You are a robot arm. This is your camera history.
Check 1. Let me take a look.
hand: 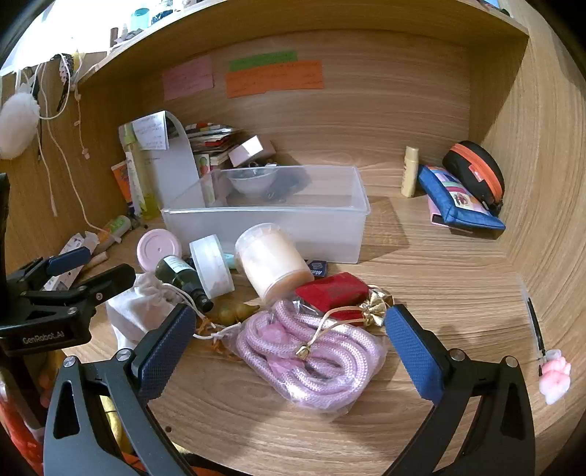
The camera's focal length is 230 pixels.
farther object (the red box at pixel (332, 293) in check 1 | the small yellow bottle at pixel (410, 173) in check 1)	The small yellow bottle.
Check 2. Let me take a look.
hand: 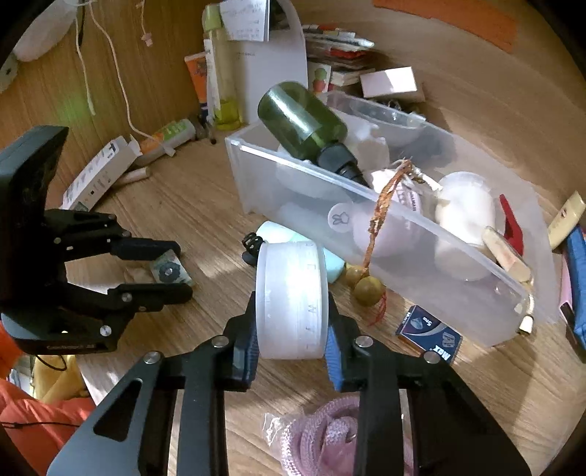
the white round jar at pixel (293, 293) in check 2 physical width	3.1 cm.
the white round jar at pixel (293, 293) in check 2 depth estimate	9.3 cm.
